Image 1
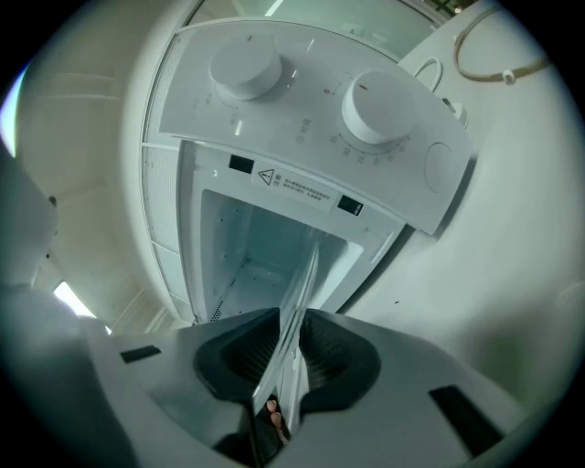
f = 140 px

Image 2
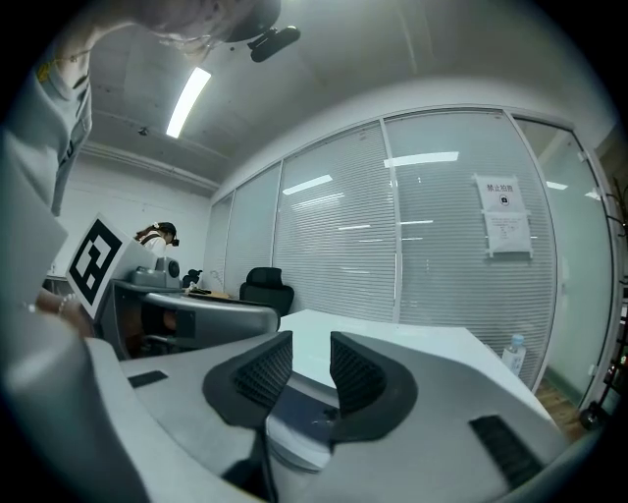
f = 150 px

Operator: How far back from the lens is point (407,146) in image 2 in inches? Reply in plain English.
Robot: From the look of it, point (407,146) in image 2 is 30.3 in from the camera.
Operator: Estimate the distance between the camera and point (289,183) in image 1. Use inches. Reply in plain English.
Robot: From the lens, point (289,183) in image 1 is about 4.6 in away.
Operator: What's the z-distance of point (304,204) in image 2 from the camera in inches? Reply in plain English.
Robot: The distance between the lens and point (304,204) in image 2 is 47.7 in.
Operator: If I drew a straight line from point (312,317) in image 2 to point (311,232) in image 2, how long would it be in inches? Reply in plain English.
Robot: The vector from point (312,317) in image 2 to point (311,232) in image 2 has a length of 33.0 in.
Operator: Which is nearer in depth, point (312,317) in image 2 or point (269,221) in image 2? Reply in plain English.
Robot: Of the two, point (312,317) in image 2 and point (269,221) in image 2, the one nearest the camera is point (312,317) in image 2.
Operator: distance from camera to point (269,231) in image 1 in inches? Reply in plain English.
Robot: The camera sees point (269,231) in image 1 at a depth of 16.1 in.
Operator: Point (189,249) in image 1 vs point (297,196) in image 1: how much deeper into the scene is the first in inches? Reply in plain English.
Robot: Subtracting the depth of point (297,196) in image 1 from that of point (189,249) in image 1 gives 2.0 in.
